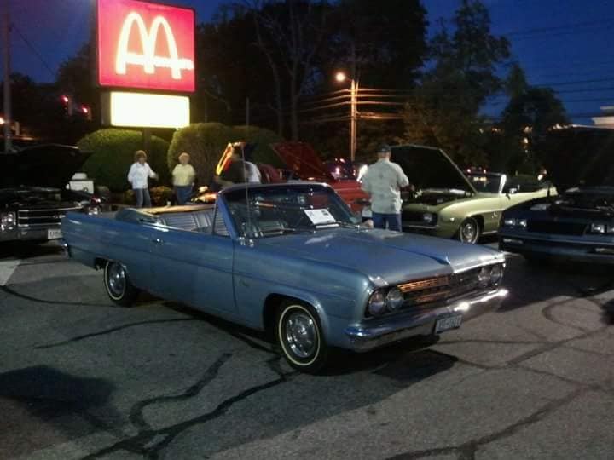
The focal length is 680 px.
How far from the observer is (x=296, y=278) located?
16.1ft

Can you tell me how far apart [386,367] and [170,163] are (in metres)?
19.5

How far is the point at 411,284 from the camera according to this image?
4.79 metres

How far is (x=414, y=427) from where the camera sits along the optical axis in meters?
4.09

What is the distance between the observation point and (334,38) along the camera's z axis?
39.6 m

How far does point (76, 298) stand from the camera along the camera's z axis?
7809 mm

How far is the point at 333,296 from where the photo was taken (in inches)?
183

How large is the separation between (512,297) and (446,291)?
2.92 metres

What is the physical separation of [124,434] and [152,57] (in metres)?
16.9

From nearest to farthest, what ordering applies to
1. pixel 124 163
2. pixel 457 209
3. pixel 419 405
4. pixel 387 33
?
pixel 419 405 < pixel 457 209 < pixel 124 163 < pixel 387 33

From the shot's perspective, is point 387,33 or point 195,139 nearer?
point 195,139

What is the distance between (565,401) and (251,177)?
803 centimetres

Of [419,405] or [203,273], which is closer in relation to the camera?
[419,405]

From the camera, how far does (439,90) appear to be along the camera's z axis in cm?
3147

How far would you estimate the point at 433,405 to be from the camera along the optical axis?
4434 mm

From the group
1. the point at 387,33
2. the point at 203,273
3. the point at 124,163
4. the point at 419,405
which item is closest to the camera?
the point at 419,405

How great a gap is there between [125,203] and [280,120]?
21455mm

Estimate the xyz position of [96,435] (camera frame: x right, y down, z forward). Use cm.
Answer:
(-124, 121, 402)

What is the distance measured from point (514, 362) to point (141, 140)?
19.3 meters

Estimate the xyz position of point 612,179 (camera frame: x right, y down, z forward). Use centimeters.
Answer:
(455, -75, 1016)

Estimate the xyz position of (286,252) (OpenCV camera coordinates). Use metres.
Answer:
(-0.16, 0.17, 5.14)

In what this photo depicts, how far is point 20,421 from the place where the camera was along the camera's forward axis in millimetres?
4246

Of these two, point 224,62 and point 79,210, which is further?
point 224,62
